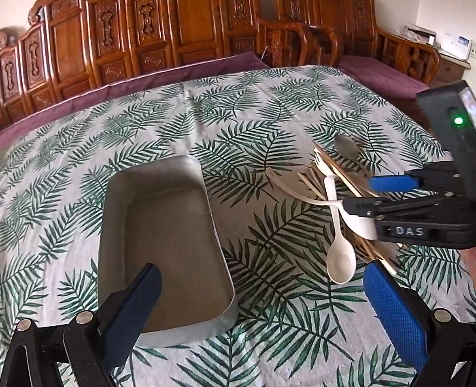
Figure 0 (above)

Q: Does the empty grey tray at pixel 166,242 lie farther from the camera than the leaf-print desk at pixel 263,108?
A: no
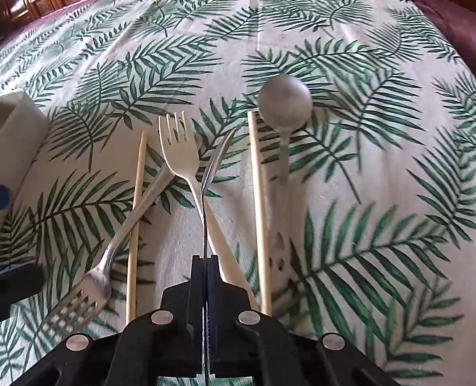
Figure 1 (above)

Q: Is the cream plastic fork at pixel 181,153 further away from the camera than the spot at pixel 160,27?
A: no
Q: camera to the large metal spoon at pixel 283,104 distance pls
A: Looks like 19.9 cm.
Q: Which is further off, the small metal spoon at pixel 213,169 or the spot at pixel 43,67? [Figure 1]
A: The spot at pixel 43,67 is further.
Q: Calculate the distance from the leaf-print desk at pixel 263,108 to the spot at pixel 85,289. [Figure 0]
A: Just about 45.8 cm.
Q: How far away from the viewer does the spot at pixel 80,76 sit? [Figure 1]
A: 28.3 cm.
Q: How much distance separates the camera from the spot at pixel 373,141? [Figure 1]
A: I'd estimate 18.7 cm.
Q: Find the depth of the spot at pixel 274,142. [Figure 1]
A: About 19.4 cm from the camera.
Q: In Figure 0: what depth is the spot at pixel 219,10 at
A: Close to 104.1 cm.
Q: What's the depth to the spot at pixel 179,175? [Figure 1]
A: It's roughly 17.4 cm from the lens.
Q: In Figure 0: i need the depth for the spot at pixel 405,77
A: I'd estimate 98.4 cm.
